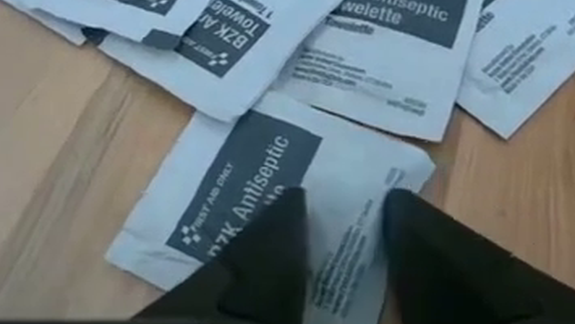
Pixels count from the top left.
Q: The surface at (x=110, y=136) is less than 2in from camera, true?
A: no
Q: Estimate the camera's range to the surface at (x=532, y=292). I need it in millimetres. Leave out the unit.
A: 65
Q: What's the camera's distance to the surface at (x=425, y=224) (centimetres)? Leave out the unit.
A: 8.8
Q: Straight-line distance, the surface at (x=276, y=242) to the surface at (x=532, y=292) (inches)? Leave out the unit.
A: 1.4
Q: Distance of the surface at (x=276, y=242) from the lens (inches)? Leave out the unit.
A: 3.2
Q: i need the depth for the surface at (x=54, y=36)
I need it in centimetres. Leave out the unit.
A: 13.2
